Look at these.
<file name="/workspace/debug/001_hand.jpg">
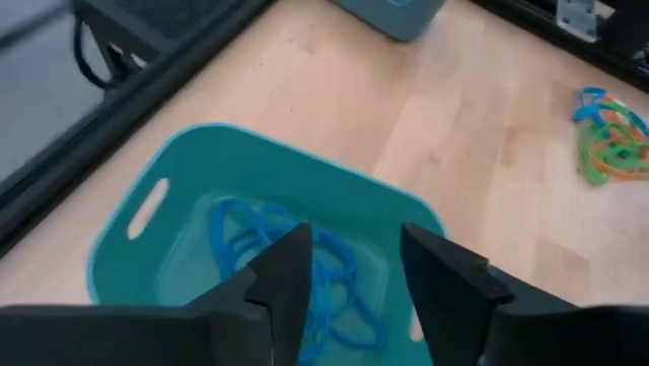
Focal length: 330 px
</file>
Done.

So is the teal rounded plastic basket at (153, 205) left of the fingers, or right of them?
left
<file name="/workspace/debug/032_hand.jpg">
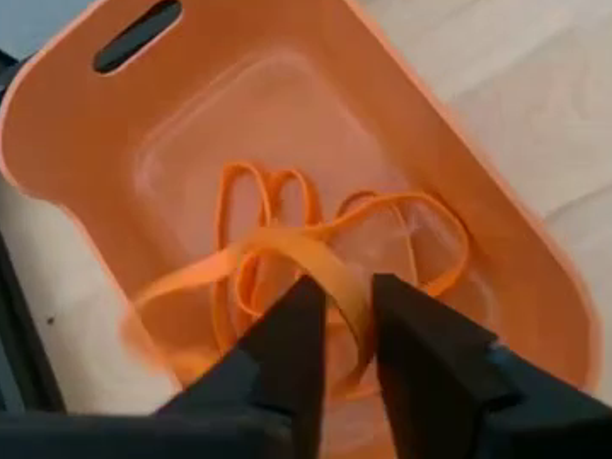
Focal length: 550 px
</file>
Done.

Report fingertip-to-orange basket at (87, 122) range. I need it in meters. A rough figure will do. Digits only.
0.11
